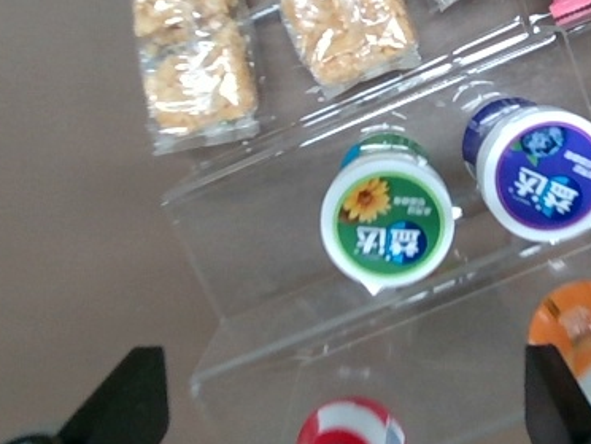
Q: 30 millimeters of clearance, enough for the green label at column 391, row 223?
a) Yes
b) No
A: b
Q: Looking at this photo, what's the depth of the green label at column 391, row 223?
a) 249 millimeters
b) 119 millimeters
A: a
